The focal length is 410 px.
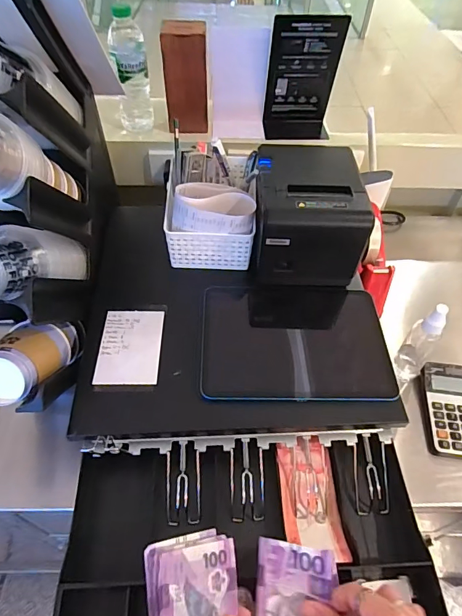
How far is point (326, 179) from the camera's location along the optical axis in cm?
56.3

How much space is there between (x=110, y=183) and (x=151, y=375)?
1.259 ft

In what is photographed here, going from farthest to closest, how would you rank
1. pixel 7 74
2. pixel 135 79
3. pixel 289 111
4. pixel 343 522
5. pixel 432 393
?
pixel 289 111
pixel 135 79
pixel 432 393
pixel 343 522
pixel 7 74

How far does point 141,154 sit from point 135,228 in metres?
0.144

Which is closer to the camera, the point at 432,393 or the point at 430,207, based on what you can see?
the point at 432,393

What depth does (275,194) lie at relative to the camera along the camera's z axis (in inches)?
21.11

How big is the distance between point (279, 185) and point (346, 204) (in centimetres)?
9.2

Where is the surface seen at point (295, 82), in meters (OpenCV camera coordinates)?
(0.119, -0.416, 0.756)

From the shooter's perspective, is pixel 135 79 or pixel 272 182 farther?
pixel 135 79

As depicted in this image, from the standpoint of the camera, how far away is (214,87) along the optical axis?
76.4 cm

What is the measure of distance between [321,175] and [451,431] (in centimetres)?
41.0

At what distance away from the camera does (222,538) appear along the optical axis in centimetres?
36.8

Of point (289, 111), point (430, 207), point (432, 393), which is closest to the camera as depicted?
point (432, 393)

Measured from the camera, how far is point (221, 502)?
49.4cm

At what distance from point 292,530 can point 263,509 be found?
40 millimetres

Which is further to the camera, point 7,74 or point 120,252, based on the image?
point 120,252

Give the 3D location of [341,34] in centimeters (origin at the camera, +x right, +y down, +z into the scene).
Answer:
(18.5, -45.8, 68.5)

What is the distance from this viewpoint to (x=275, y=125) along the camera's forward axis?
829 mm

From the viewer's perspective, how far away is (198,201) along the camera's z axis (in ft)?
1.861

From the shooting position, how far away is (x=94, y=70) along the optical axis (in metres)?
0.577

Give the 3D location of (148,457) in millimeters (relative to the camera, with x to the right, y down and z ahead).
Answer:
(-101, 182, 498)

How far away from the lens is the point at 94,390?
508 millimetres

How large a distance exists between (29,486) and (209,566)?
41.0 cm
